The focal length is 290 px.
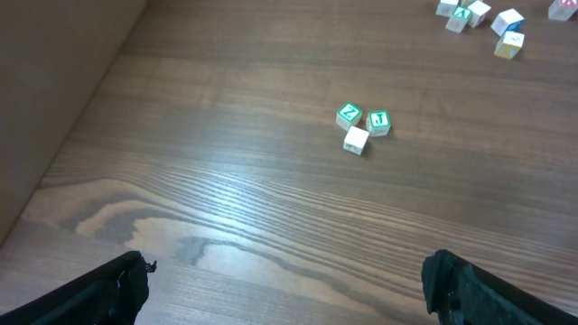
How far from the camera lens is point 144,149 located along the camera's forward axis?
52.4 cm

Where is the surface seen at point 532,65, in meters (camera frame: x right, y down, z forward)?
(0.425, -0.172, 0.509)

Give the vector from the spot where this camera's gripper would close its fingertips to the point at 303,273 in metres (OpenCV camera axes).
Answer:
(0.020, 0.121, 0.316)

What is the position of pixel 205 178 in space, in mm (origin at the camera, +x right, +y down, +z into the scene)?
(-140, 25, 487)

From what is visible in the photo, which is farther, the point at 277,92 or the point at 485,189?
the point at 277,92

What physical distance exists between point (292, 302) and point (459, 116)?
0.395 meters

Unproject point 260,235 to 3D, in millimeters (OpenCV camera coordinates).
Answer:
(-44, 108, 440)

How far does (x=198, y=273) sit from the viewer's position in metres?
0.426

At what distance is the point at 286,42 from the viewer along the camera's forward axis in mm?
592

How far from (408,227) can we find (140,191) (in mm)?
430

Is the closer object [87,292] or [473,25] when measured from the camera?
[87,292]

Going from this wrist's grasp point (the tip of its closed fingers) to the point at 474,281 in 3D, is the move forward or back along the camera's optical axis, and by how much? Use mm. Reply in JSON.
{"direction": "back", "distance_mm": 22}

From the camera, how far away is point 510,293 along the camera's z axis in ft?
0.214

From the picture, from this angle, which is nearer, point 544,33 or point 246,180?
point 246,180

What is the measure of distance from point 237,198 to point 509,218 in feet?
1.306

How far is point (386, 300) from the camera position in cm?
38.7

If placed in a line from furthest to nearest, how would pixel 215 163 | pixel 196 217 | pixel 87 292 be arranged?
pixel 215 163, pixel 196 217, pixel 87 292

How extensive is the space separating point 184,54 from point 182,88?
91 mm

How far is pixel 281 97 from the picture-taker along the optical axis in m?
0.538

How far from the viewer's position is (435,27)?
0.567 m

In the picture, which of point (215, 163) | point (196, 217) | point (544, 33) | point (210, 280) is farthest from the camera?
point (544, 33)

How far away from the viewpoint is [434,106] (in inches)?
19.53

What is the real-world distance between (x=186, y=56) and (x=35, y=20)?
240 mm

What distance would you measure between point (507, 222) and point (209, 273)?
42.9 cm

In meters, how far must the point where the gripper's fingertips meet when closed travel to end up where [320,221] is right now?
0.350

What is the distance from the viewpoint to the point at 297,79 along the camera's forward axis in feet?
1.803

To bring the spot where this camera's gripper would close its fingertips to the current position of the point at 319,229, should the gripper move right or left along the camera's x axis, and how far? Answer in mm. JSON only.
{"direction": "right", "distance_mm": 44}
